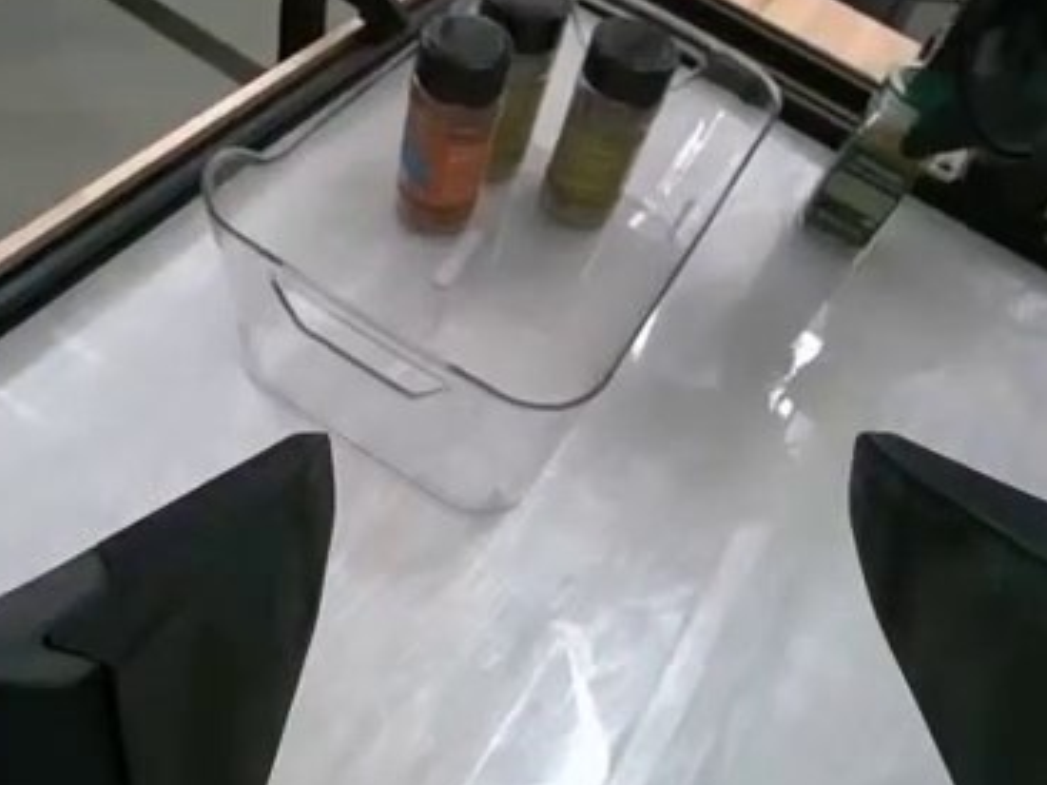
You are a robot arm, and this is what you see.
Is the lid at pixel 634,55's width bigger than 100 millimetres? no
